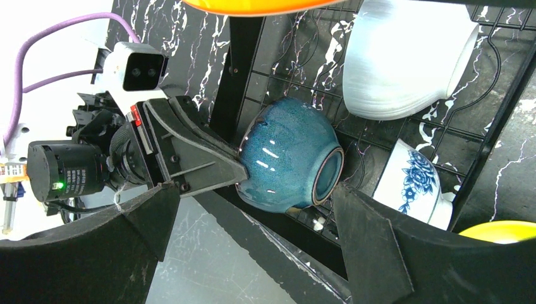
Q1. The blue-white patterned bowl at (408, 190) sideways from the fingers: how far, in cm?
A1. right: 10.7 cm

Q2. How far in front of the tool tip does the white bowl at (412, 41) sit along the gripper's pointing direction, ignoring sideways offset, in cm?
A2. 8.7 cm

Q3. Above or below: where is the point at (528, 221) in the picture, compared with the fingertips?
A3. below

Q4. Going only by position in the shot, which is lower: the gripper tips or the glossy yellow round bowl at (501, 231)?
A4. the glossy yellow round bowl at (501, 231)

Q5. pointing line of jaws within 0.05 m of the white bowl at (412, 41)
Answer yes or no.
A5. no

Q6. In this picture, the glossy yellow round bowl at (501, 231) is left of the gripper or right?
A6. right

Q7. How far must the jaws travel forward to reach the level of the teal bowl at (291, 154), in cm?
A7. 7.1 cm

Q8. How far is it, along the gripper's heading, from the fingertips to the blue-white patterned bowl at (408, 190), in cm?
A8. 2.1 cm

